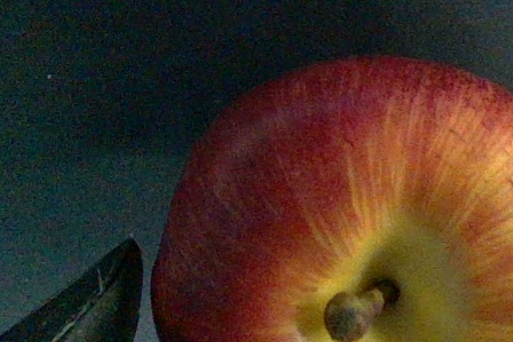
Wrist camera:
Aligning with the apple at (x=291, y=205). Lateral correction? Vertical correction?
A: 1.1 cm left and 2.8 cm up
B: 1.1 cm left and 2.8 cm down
A
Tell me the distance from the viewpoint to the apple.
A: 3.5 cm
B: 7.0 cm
B
